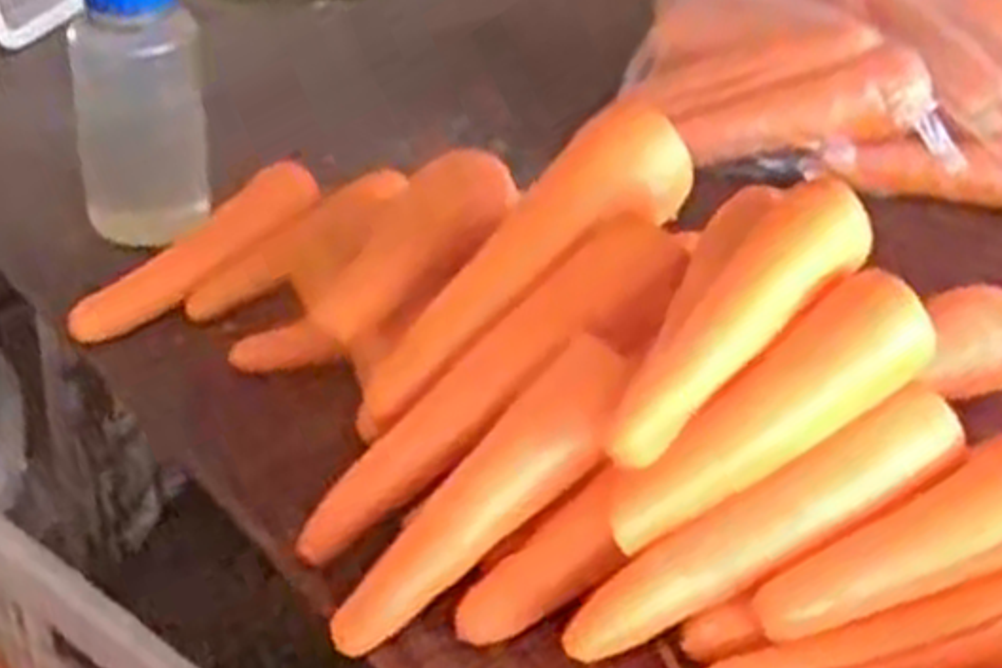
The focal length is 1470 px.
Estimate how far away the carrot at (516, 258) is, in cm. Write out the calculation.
Endpoints: (362, 388), (688, 150)
Physical span ~ 20.4 cm
Span in pixels = sqrt((688 - 362)**2 + (388 - 150)**2) = 404 px
Distance = focal length * physical span / span in pixels = 1470 * 20.4 / 404 = 74.2 cm
